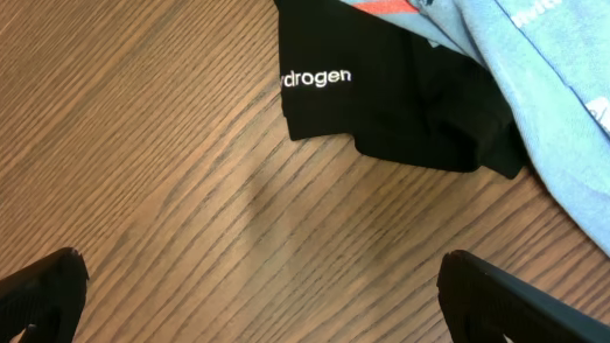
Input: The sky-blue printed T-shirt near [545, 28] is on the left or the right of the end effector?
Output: right
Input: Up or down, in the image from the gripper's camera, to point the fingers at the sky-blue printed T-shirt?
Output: up
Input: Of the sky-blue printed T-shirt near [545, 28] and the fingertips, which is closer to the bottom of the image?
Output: the fingertips
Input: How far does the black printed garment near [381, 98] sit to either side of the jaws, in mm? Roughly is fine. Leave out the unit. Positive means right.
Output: 68
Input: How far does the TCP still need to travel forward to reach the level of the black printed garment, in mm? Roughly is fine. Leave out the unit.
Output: 132
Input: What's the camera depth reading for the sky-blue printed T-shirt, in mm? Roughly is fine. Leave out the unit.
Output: 187
